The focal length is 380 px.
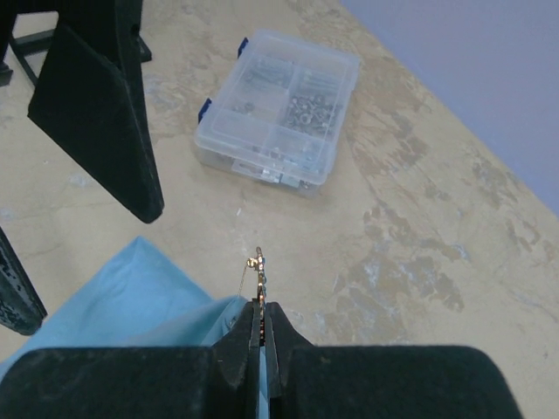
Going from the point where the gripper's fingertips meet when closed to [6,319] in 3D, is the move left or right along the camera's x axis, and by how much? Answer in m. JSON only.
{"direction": "left", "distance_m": 0.080}

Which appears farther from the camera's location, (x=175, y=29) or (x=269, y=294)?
(x=175, y=29)

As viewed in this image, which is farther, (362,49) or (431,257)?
(362,49)

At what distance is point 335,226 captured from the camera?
0.38 m

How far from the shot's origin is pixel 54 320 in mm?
288

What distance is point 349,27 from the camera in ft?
1.90

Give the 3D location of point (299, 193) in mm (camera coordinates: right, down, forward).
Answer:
(20, -17, 395)

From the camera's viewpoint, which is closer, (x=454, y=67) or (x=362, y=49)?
(x=454, y=67)

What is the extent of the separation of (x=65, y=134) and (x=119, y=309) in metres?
0.18

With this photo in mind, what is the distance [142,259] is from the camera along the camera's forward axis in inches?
12.87

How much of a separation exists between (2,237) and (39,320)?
3.0cm

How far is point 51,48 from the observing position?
0.488 ft

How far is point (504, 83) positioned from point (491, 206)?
0.469ft

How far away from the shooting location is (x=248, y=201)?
0.38 meters

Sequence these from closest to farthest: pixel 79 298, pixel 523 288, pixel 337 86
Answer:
1. pixel 79 298
2. pixel 523 288
3. pixel 337 86

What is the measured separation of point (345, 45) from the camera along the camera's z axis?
0.55m

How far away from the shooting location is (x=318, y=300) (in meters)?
0.34

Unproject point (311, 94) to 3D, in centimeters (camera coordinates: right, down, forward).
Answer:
(3.5, -12.7, 42.4)

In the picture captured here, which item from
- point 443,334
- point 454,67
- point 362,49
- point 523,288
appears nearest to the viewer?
point 443,334

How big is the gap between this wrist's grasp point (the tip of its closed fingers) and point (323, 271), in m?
0.21

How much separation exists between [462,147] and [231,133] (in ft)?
0.95

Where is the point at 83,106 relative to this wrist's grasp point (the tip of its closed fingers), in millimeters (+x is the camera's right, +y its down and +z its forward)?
(-76, -81, 11)

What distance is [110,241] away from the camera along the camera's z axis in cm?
33.5

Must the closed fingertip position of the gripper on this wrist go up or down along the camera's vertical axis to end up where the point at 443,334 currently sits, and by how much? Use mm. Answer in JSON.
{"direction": "down", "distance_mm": 73}

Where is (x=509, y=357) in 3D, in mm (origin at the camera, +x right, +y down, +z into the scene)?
(202, 130, 334)

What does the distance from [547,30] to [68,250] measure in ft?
1.66

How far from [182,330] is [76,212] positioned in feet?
0.53
